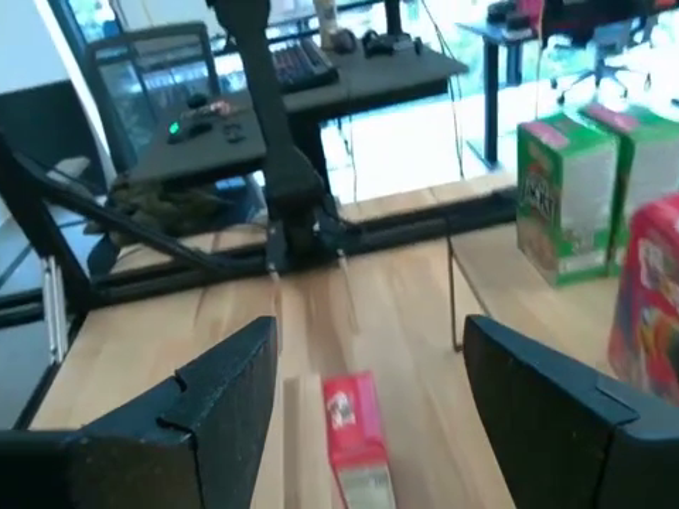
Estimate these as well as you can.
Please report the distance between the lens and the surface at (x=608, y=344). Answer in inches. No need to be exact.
approximately 12 inches

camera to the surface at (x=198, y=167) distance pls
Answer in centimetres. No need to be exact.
approximately 101 centimetres

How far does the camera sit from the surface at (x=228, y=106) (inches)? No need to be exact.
approximately 52 inches

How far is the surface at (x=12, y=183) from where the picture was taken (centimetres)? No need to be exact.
approximately 60 centimetres

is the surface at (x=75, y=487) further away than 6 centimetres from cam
no

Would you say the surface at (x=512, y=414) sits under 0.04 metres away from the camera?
no

